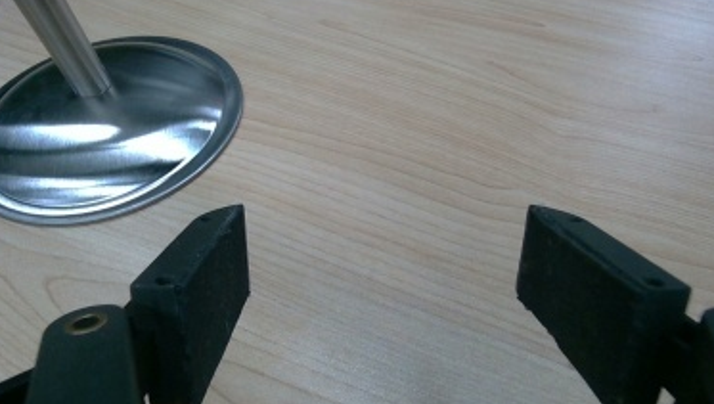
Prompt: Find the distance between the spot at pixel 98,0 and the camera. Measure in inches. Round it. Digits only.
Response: 12

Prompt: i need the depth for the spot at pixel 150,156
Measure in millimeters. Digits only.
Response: 204

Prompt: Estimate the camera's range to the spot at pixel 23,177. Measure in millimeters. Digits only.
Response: 196

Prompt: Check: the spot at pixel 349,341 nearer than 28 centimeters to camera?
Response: Yes.

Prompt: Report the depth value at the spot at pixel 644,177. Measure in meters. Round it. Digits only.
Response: 0.21

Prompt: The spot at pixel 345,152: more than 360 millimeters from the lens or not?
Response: No.

